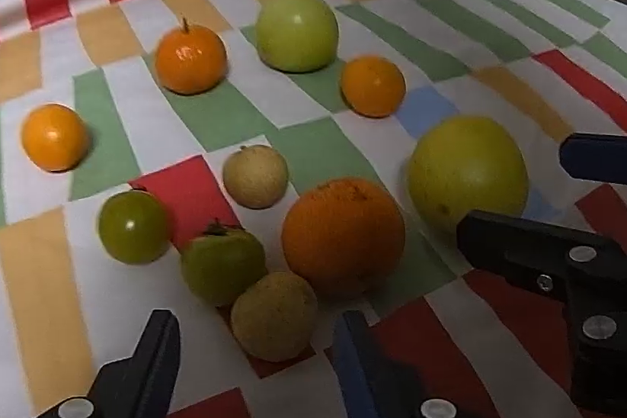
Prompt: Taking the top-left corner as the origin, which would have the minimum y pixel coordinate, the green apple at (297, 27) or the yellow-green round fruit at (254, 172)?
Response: The green apple

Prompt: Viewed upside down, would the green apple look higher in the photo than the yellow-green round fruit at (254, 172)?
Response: No

